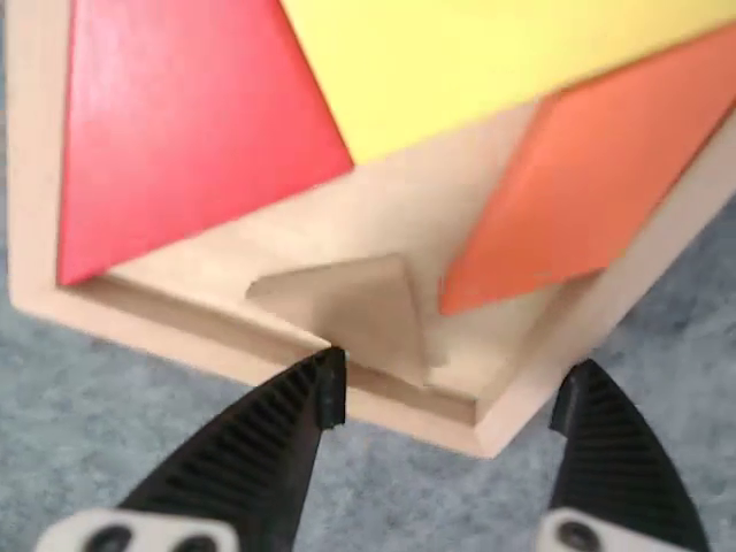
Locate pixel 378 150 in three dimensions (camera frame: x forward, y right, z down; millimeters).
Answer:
(94, 3, -22)

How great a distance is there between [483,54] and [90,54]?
6.6 centimetres

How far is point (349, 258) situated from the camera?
0.114 meters

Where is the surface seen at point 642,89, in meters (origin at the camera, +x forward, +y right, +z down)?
(0.087, 0.046, -0.030)

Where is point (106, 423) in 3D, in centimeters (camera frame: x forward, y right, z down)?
(14.9, -7.3, 4.4)

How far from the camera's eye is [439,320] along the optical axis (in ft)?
0.402

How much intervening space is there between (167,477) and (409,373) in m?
0.065

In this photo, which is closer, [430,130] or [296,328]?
[430,130]

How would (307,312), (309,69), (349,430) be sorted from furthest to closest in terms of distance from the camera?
(349,430) → (307,312) → (309,69)

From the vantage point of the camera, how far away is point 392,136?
0.303 feet

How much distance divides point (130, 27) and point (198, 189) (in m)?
0.029

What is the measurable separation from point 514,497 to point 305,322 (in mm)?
85

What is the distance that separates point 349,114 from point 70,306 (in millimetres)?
77

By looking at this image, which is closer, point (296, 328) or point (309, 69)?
point (309, 69)

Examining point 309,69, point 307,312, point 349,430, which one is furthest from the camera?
point 349,430

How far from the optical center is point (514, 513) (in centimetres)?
15.6

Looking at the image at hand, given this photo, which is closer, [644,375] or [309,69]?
[309,69]

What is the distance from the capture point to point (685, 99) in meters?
0.087

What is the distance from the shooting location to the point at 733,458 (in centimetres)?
14.1

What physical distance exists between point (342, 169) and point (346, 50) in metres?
0.020

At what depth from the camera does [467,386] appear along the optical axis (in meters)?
0.133

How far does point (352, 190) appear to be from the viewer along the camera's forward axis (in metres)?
0.105

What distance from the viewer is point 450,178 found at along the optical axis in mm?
102
